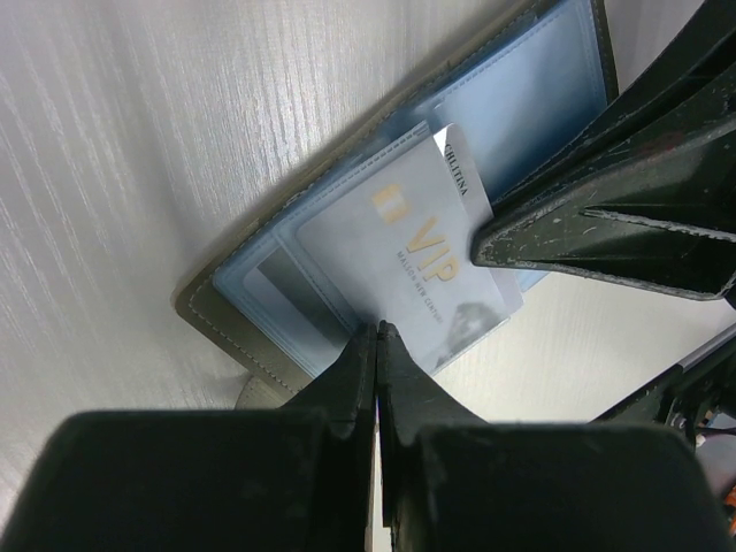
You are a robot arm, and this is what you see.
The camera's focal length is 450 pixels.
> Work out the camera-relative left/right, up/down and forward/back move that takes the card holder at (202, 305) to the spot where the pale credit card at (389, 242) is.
right 5.1 centimeters, up 1.8 centimeters and forward 1.6 centimeters
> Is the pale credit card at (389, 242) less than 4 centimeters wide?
no
